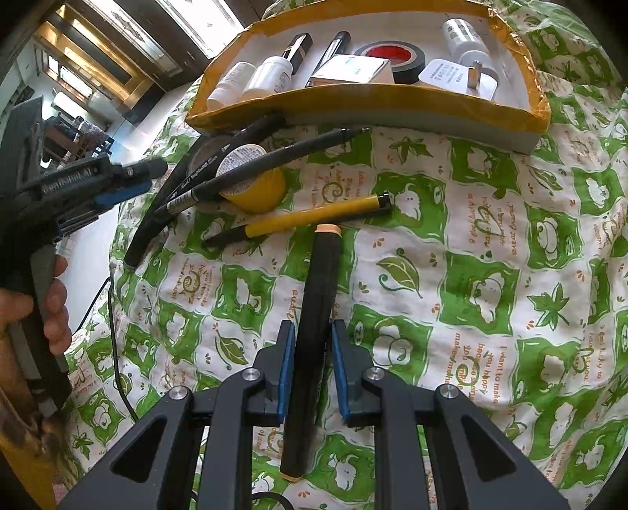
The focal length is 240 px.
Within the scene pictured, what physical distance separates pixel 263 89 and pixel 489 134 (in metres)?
0.159

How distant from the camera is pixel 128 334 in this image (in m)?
0.163

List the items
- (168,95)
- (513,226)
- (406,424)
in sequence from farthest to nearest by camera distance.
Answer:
(168,95) > (513,226) > (406,424)

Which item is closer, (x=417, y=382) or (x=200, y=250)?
(x=417, y=382)

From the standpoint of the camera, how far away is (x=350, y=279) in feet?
0.402

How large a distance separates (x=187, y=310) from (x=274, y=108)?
156mm

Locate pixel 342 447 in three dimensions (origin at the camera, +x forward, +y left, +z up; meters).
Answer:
(0.101, -0.016, -0.098)

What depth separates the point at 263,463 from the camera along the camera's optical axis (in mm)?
112

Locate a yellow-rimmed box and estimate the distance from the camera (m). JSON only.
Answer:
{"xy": [377, 102], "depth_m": 0.114}

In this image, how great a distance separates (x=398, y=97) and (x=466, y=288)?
4.26 inches

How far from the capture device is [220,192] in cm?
14.0

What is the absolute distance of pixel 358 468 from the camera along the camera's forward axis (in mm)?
89

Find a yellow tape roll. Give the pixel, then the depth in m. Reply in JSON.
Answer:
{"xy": [255, 184], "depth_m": 0.136}

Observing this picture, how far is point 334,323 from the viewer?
10.8 centimetres

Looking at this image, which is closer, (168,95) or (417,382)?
(417,382)

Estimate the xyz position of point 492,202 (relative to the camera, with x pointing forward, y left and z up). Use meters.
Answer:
(0.101, -0.097, 0.034)

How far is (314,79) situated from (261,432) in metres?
0.229

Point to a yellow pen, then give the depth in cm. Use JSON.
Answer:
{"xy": [314, 218], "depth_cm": 13.5}

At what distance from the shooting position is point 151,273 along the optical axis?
17.3 centimetres

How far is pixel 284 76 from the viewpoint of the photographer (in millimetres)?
156
